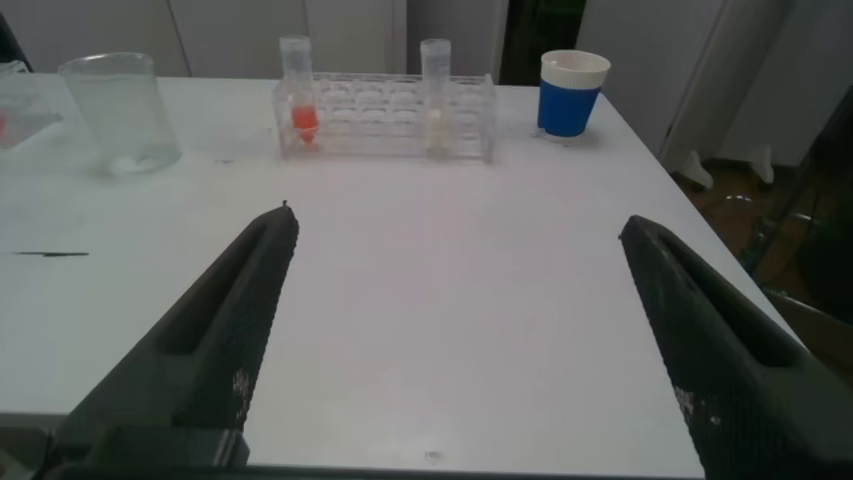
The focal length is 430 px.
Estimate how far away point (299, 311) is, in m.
0.321
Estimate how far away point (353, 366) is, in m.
0.287
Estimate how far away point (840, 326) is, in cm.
118.2
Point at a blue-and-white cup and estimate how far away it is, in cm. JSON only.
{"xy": [576, 68], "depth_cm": 51.4}
